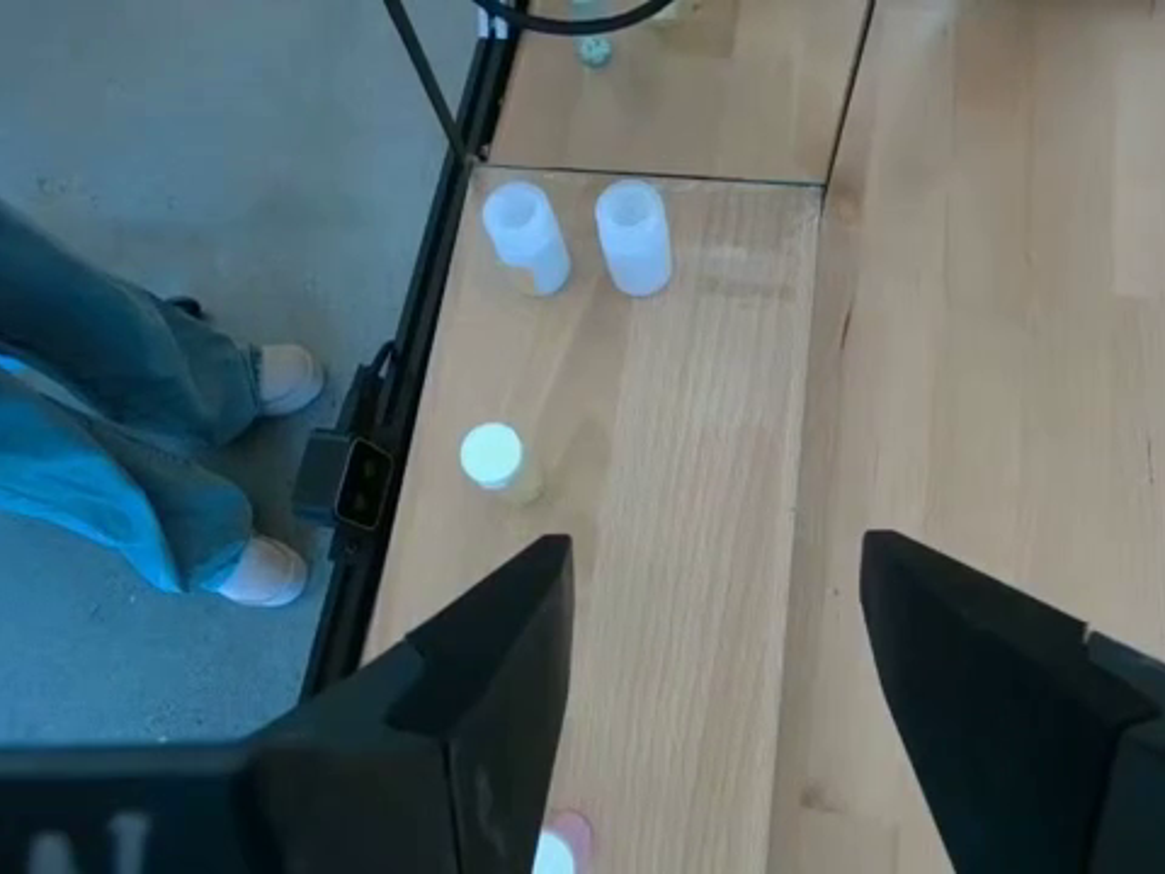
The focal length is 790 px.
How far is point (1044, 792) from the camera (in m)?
0.066
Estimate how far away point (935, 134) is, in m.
0.477
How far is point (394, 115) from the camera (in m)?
1.618
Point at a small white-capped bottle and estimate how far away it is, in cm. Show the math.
Position in the image: (518, 210)
Edge pixels: (495, 252), (558, 226)
Size in pixels = sqrt((558 - 495)^2 + (252 - 226)^2) = 68 px
Actual size: about 3.2 cm
Depth = focal length * actual size / size in pixels = 790 * 3.2 / 68 = 37.2 cm
